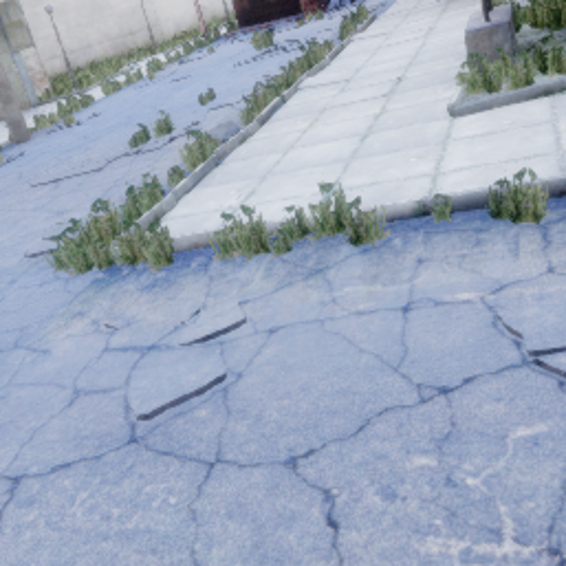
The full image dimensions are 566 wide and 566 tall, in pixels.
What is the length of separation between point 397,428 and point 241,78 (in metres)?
15.0

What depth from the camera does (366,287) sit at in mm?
4938

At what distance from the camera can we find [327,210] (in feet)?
19.2

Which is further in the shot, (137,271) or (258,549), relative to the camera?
(137,271)

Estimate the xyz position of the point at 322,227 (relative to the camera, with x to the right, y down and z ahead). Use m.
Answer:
(0.29, -0.46, 5.97)

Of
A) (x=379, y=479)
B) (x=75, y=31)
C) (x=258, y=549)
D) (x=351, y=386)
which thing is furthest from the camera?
(x=75, y=31)

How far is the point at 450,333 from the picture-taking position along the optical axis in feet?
13.6

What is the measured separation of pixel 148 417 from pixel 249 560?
49.6 inches

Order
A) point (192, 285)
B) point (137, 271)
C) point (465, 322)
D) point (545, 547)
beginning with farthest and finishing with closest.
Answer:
point (137, 271) → point (192, 285) → point (465, 322) → point (545, 547)

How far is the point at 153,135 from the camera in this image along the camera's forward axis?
43.2 feet

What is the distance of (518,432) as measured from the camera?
3244 mm

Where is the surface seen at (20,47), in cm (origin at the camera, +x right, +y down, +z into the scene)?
(-984, -878, 2524)

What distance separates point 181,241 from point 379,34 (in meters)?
12.1

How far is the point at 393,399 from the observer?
3677 mm

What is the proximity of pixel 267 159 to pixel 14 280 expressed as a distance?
3557 millimetres

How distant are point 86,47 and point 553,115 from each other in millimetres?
36444

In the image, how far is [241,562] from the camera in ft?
9.42

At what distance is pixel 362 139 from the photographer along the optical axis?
8.63 metres

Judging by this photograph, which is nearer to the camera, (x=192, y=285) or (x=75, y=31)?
(x=192, y=285)

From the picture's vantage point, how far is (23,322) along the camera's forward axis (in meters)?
5.97

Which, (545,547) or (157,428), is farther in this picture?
(157,428)

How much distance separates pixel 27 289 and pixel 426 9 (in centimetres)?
1556

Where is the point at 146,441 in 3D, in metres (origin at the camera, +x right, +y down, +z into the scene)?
(-0.78, 0.88, 3.83)
